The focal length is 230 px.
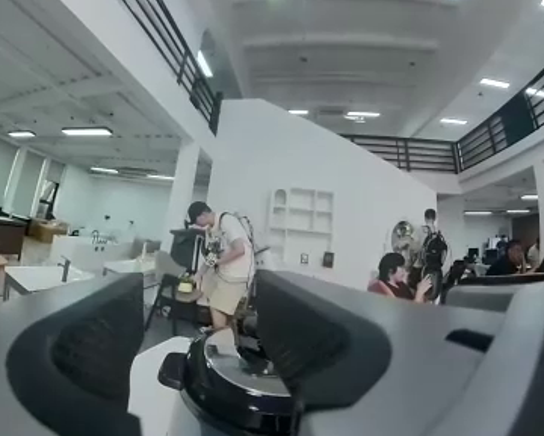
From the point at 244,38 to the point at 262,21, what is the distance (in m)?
0.74

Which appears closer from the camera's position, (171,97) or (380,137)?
(171,97)

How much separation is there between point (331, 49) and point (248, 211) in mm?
5056

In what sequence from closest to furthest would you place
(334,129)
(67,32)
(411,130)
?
(67,32) → (411,130) → (334,129)

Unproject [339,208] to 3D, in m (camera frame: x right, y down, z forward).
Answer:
(1.090, -0.138, 3.861)

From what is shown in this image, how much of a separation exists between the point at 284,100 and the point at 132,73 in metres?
7.05

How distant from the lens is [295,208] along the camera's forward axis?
3.81 m

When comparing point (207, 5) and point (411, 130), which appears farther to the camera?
point (411, 130)

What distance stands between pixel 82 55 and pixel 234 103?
10.241 feet

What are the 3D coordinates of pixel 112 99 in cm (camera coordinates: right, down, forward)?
(-215.7, -158.9, 233.2)

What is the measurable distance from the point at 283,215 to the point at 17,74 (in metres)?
4.53

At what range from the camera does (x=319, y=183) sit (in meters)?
3.91

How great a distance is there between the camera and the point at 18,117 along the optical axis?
247.7cm

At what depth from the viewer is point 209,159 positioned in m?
4.04

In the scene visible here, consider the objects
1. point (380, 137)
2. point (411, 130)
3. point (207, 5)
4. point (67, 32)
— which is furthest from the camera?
point (411, 130)

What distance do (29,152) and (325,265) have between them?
24.014 ft

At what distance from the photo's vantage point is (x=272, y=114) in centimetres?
409.1

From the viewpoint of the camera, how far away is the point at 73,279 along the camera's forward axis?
4.886ft

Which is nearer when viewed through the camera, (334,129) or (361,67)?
(361,67)

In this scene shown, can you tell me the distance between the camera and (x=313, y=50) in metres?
5.38

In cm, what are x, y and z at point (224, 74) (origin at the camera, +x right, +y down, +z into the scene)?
(-116.7, -397.5, 548.9)

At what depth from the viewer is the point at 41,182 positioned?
4148 mm

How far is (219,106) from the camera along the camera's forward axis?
425.8 centimetres
